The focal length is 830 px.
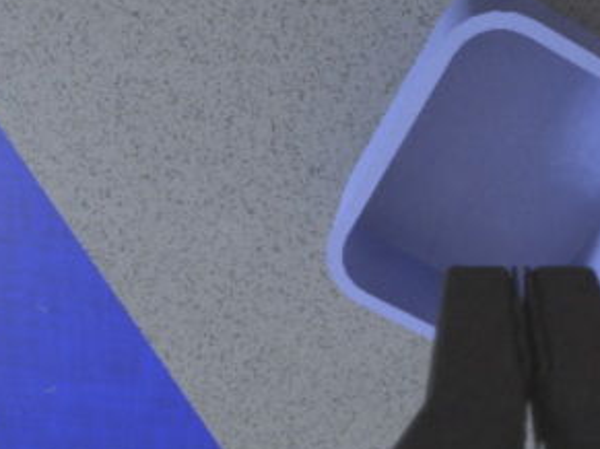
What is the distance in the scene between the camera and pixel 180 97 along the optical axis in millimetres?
364

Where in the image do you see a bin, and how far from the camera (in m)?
[514,161], 0.347 m

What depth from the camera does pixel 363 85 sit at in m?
0.347

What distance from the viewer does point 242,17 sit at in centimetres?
34.4

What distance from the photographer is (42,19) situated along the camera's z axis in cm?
36.0

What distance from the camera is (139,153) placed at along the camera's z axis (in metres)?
0.379
